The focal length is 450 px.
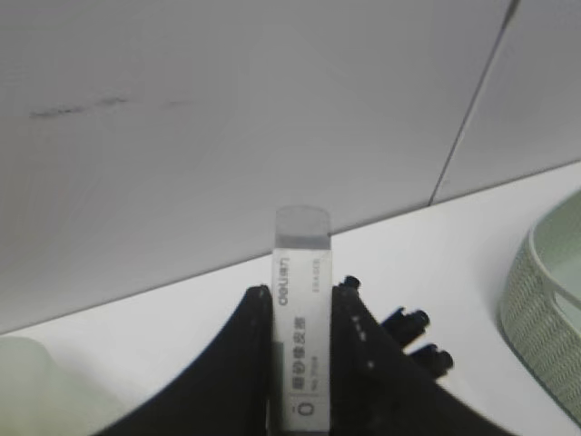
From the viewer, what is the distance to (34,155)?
0.712 ft

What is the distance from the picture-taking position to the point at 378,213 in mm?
378

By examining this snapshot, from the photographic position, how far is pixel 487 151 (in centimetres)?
37.9

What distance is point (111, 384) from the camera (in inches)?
10.93

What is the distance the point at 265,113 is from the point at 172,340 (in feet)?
0.538

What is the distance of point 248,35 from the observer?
0.719 ft

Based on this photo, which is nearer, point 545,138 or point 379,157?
point 379,157

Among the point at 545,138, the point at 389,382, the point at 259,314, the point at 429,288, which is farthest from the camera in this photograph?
the point at 545,138

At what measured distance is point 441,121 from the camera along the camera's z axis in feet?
1.074

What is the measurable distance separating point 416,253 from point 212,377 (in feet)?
1.005

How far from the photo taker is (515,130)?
375 mm

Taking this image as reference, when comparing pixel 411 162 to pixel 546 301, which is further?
pixel 411 162

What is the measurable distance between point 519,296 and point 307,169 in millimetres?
158

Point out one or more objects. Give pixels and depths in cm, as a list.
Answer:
- eraser [301,318]: 10.3 cm
- basket [545,310]: 26.2 cm

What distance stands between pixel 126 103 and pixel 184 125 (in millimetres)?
32

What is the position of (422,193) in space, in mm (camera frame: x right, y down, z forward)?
(113, -7, 383)

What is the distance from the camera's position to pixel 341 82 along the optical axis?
26.3 cm

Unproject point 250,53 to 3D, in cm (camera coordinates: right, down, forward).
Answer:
(-2.0, -7.5, 22.6)
